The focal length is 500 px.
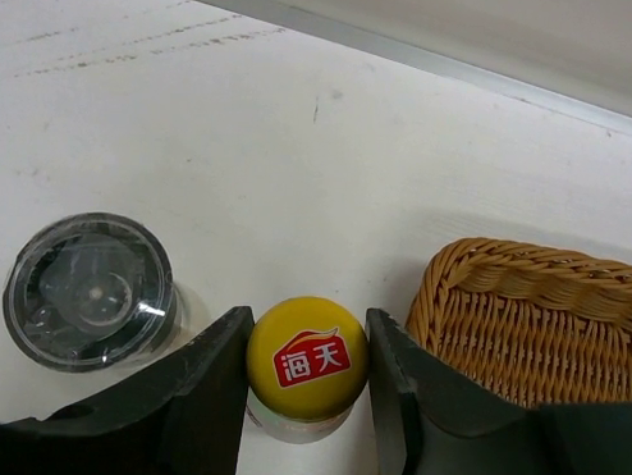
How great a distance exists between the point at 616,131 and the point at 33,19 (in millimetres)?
455

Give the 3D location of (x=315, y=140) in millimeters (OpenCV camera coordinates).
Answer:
(0, -70, 366)

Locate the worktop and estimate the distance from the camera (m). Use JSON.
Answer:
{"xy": [308, 142], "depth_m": 0.364}

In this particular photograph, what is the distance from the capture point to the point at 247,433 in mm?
295

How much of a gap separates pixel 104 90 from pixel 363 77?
0.629 ft

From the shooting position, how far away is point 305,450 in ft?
0.963

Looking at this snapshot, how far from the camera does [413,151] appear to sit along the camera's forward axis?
0.368m

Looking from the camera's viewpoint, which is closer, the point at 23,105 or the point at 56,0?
the point at 23,105

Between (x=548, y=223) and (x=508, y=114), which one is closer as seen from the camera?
(x=548, y=223)

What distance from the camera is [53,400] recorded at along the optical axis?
0.295 meters

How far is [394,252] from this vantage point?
13.39 inches

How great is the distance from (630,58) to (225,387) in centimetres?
40.2

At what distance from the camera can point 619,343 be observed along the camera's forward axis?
320 mm

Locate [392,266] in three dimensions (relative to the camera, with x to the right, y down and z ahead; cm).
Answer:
(5.2, 2.0, 33.7)

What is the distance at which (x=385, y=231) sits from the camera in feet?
1.132

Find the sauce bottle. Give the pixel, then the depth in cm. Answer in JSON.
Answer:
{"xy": [306, 366], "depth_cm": 12.5}

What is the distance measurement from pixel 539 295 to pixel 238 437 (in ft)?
0.818

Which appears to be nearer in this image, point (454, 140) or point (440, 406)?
point (440, 406)

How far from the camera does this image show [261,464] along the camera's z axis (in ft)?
0.950
